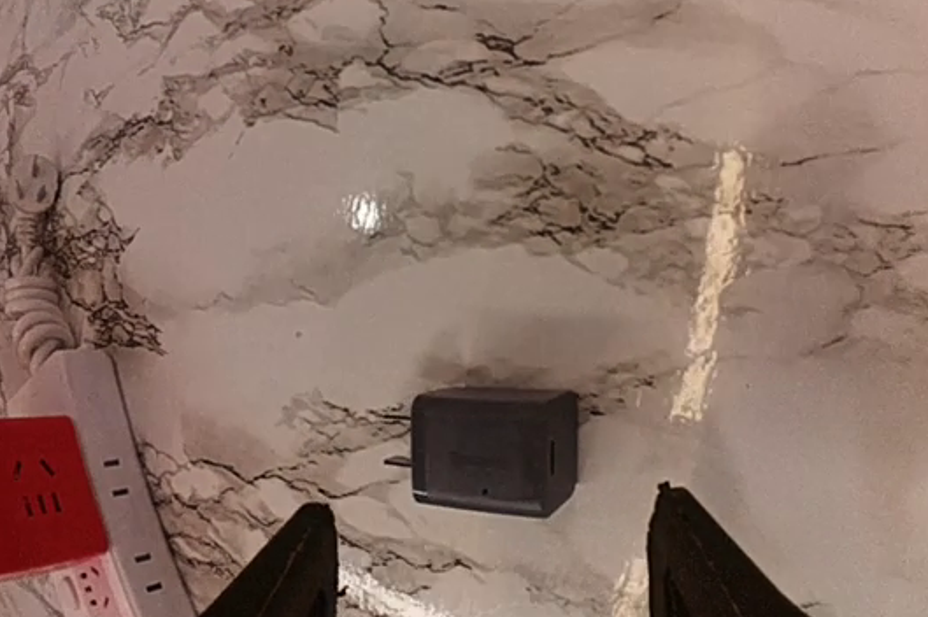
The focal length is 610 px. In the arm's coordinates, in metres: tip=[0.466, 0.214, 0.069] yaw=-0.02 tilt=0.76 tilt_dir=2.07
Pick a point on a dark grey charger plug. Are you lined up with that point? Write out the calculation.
Dark grey charger plug: pixel (492, 447)
Spot straight below the gripper: (550, 487)
Offset right in the picture ≈ -0.013 m
Offset up in the picture ≈ 0.010 m
Picture right, in the arm's axes = (cos(yaw), sin(yaw)) = (cos(-0.02), sin(-0.02)) = (1.000, -0.020)
Picture up, in the arm's axes = (-sin(yaw), cos(yaw)) = (0.020, 1.000)
Move = offset right * picture right + offset up * picture up = -0.013 * (1.000, -0.020) + 0.010 * (0.020, 1.000) = (-0.013, 0.010) m
New position = tip + move = (0.466, 0.214) + (-0.013, 0.010) = (0.453, 0.224) m
Distance to move = sqrt((-0.013)^2 + 0.010^2) = 0.016 m
Lined up (within 0.02 m)? 0.016 < 0.02, so yes
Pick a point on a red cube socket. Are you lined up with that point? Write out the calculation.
Red cube socket: pixel (16, 510)
Spot straight below the gripper: (550, 487)
Offset right in the picture ≈ -0.184 m
Offset up in the picture ≈ -0.037 m
Picture right, in the arm's axes = (cos(yaw), sin(yaw)) = (cos(-0.02), sin(-0.02)) = (1.000, -0.020)
Picture up, in the arm's axes = (-sin(yaw), cos(yaw)) = (0.020, 1.000)
Move = offset right * picture right + offset up * picture up = -0.184 * (1.000, -0.020) + (-0.037) * (0.020, 1.000) = (-0.185, -0.033) m
New position = tip + move = (0.466, 0.214) + (-0.185, -0.033) = (0.281, 0.181) m
Distance to move = sqrt((-0.185)^2 + (-0.033)^2) = 0.188 m
Lined up (within 0.02 m)? 0.188 >= 0.02, so no
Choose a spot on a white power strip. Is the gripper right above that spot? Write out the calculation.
White power strip: pixel (127, 602)
Spot straight below the gripper: (550, 487)
Offset right in the picture ≈ -0.170 m
Offset up in the picture ≈ -0.076 m
Picture right, in the arm's axes = (cos(yaw), sin(yaw)) = (cos(-0.02), sin(-0.02)) = (1.000, -0.020)
Picture up, in the arm's axes = (-sin(yaw), cos(yaw)) = (0.020, 1.000)
Move = offset right * picture right + offset up * picture up = -0.170 * (1.000, -0.020) + (-0.076) * (0.020, 1.000) = (-0.172, -0.073) m
New position = tip + move = (0.466, 0.214) + (-0.172, -0.073) = (0.294, 0.141) m
Distance to move = sqrt((-0.172)^2 + (-0.073)^2) = 0.187 m
Lined up (within 0.02 m)? 0.187 >= 0.02, so no
